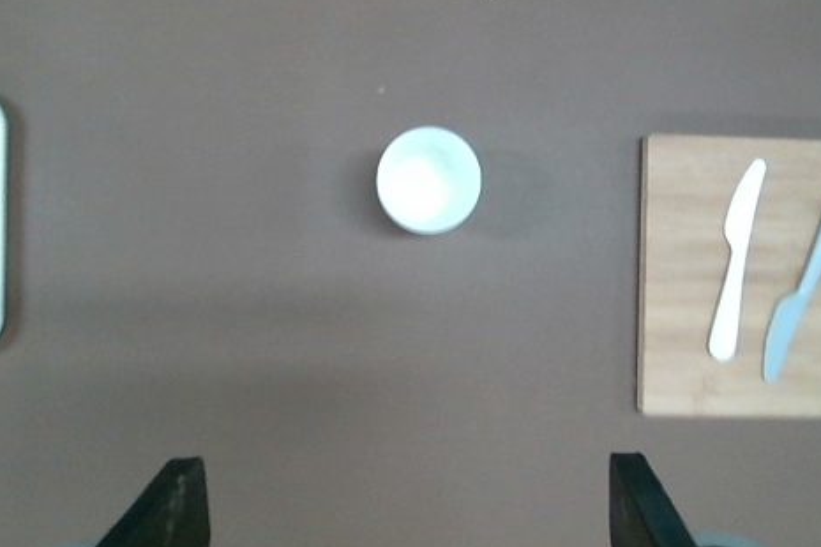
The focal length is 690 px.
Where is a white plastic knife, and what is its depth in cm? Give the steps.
Position in the image: (744, 202)
Edges: (718, 358), (749, 167)
Apparent size = sqrt((749 - 718)^2 + (358 - 167)^2) = 193 px
Physical size ≈ 16.6 cm
Depth = focal length * physical size / apparent size = 690 * 16.6 / 193 = 59.3 cm
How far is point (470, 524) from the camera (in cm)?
57.6
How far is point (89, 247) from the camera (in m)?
0.567
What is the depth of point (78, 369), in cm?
56.2
